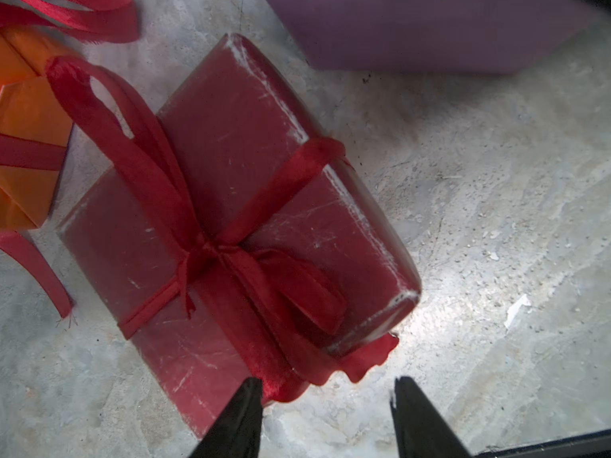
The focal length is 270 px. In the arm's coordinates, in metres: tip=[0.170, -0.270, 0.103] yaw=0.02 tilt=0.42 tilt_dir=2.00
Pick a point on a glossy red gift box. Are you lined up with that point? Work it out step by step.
Glossy red gift box: pixel (237, 123)
Where the gripper would land: (335, 354)
Error right in the image ≈ -0.042 m
Error up in the image ≈ 0.093 m
Image right, in the arm's axes = (cos(yaw), sin(yaw)) = (cos(0.02), sin(0.02)) = (1.000, 0.020)
Image up, in the arm's axes = (-sin(yaw), cos(yaw)) = (-0.020, 1.000)
Move = error right × image right + error up × image up = -0.042 × (1.000, 0.020) + 0.093 × (-0.020, 1.000) = (-0.044, 0.092) m
New position = tip + move = (0.170, -0.270) + (-0.044, 0.092) = (0.126, -0.178) m
Distance to move = √((-0.044)² + 0.092²) = 0.102 m
Lined up (within 0.02 m)? 0.102 ≥ 0.02, so no
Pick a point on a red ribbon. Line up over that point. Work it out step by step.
Red ribbon: pixel (250, 291)
Where the gripper would land: (335, 354)
Error right in the image ≈ -0.037 m
Error up in the image ≈ 0.025 m
Image right, in the arm's axes = (cos(yaw), sin(yaw)) = (cos(0.02), sin(0.02)) = (1.000, 0.020)
Image up, in the arm's axes = (-sin(yaw), cos(yaw)) = (-0.020, 1.000)
Move = error right × image right + error up × image up = -0.037 × (1.000, 0.020) + 0.025 × (-0.020, 1.000) = (-0.037, 0.024) m
New position = tip + move = (0.170, -0.270) + (-0.037, 0.024) = (0.133, -0.246) m
Distance to move = √((-0.037)² + 0.024²) = 0.044 m
Lined up already (within 0.02 m)? 0.044 ≥ 0.02, so no
